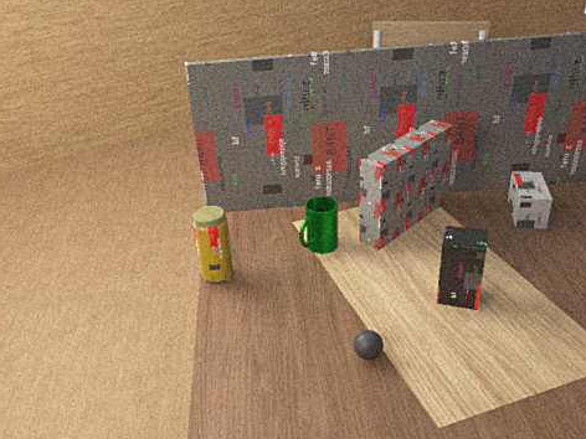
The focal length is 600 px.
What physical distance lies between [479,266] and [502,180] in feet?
2.155

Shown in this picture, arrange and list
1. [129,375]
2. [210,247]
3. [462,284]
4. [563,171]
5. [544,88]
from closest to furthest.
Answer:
[462,284] < [210,247] < [544,88] < [563,171] < [129,375]

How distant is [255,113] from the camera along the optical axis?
1486mm

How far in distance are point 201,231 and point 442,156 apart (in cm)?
57.4

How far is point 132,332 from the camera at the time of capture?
2127 millimetres

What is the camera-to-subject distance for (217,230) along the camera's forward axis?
1151mm

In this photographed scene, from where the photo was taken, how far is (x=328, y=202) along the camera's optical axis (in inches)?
51.09

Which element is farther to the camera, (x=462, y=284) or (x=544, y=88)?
(x=544, y=88)

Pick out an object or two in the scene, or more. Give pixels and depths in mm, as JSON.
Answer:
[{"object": "box", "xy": [529, 200], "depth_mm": 1303}, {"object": "jar", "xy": [212, 244], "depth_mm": 1163}]

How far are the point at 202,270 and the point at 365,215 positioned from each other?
14.12 inches

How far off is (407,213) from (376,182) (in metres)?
0.155

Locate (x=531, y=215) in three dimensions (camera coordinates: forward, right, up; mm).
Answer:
(1321, 520, 9)

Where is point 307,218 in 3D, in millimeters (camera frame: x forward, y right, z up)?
(1246, 29, 1)

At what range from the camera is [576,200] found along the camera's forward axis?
1430mm

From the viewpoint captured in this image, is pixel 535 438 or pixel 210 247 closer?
pixel 535 438

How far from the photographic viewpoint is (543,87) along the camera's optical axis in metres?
1.515

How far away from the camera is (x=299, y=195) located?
1.616 m

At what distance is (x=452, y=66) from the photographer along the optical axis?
1.467 meters
